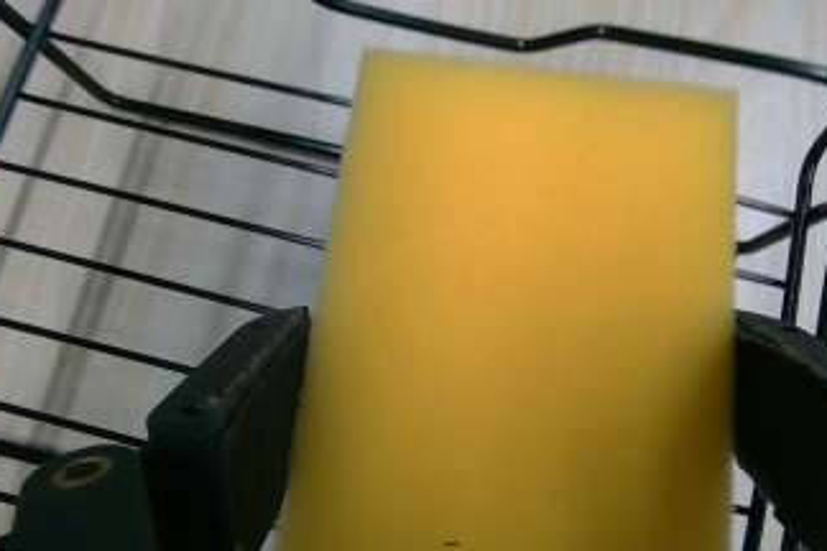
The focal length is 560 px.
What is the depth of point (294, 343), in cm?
8.4
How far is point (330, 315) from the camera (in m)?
0.087
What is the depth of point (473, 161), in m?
0.099
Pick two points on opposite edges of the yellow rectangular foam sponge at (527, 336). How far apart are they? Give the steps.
Physical size: about 6.2 cm
Opposite edges: (314, 329), (732, 344)
Apparent size = sqrt((732 - 314)^2 + (344 - 329)^2) = 418 px
